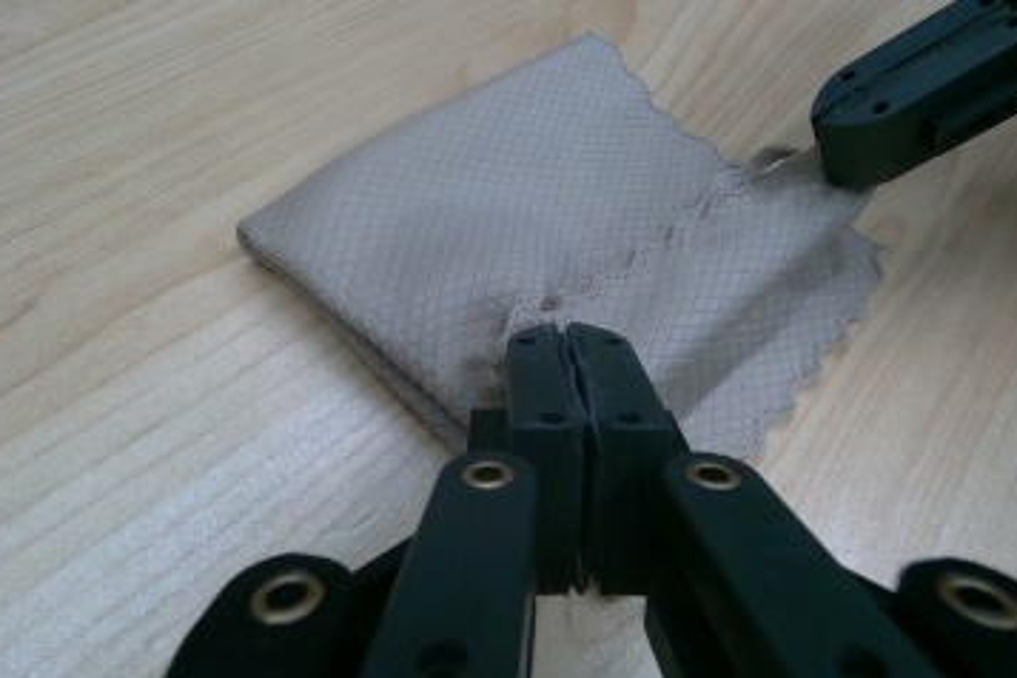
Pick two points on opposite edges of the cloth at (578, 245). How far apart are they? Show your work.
Actual size ≈ 11.3 cm
Edge pixels: (433, 111), (769, 423)
Apparent size = sqrt((769 - 433)^2 + (423 - 111)^2) = 459 px
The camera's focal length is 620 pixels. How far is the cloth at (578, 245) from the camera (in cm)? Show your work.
Distance = focal length * actual size / apparent size = 620 * 11.3 / 459 = 15.3 cm
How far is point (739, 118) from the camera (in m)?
0.200
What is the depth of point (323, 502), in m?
0.118
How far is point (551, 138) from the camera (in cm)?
17.2
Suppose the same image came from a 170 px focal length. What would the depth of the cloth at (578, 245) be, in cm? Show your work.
Distance = focal length * actual size / apparent size = 170 * 11.3 / 459 = 4.2 cm
